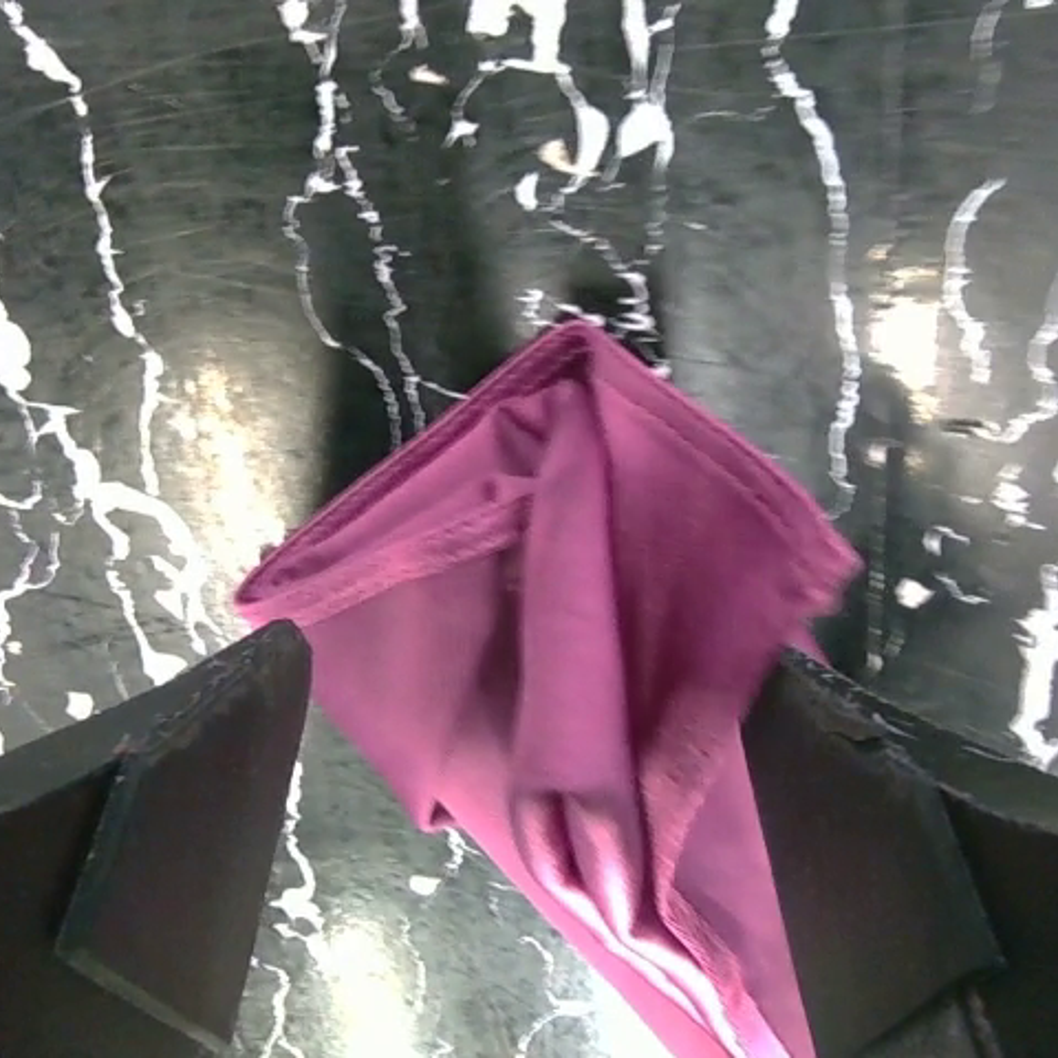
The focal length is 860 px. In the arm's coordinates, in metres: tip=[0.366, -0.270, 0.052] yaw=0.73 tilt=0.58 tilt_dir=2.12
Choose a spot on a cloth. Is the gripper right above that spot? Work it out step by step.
Cloth: pixel (549, 605)
Where the gripper would land: (525, 648)
Gap right in the picture: about 0.003 m
Gap up in the picture: about 0.011 m
Picture right, in the arm's axes = (cos(yaw), sin(yaw)) = (cos(0.73), sin(0.73)) = (0.745, 0.667)
Picture up, in the arm's axes = (-sin(yaw), cos(yaw)) = (-0.667, 0.745)
Move = gap right * picture right + gap up * picture up = 0.003 * (0.745, 0.667) + 0.011 * (-0.667, 0.745) = (-0.005, 0.010) m
Target = tip + move = (0.366, -0.270) + (-0.005, 0.010) = (0.361, -0.260) m
Distance to move = sqrt((-0.005)^2 + 0.010^2) = 0.011 m
Lined up (within 0.02 m)? 0.011 < 0.02, so yes
